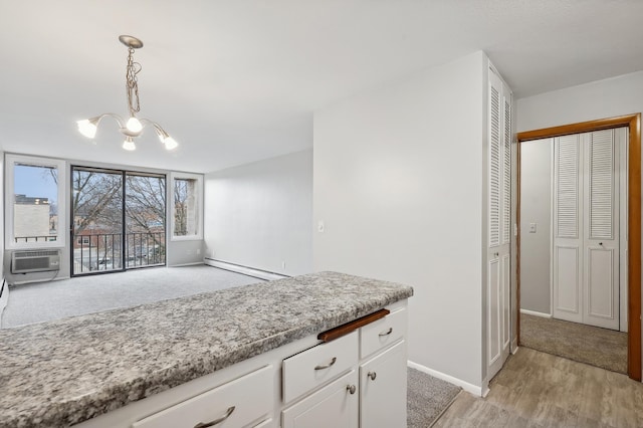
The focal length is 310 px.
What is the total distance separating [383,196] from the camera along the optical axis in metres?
2.75

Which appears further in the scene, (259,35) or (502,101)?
(502,101)

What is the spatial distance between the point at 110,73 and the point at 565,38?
134 inches

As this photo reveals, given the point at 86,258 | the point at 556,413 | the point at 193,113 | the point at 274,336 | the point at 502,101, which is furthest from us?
the point at 86,258

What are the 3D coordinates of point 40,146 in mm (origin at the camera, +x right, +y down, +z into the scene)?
(-4665, -1127, 5082)

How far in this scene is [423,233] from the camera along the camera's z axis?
8.13 feet

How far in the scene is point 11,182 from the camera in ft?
18.3

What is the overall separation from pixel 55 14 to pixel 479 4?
96.4 inches

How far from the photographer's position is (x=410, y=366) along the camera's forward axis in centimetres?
254

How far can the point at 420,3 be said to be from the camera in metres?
1.70

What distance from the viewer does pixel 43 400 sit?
58 cm

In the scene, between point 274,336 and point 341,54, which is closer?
point 274,336

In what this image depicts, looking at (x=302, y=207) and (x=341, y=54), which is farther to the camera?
(x=302, y=207)

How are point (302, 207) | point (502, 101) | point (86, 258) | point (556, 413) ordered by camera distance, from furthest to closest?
point (86, 258) → point (302, 207) → point (502, 101) → point (556, 413)

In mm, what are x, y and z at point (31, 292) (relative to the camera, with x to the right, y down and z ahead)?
(-4826, 1313, 5094)

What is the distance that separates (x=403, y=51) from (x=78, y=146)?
5.42 m

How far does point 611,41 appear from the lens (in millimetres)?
2020

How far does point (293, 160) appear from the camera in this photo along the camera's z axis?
5.63 meters

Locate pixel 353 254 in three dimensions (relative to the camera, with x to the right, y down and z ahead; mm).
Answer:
(309, 398, 2990)

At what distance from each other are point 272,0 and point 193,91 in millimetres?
1574

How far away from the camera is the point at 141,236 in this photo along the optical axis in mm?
7141

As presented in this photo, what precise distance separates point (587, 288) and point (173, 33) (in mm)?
4798

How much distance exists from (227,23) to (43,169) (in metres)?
6.31
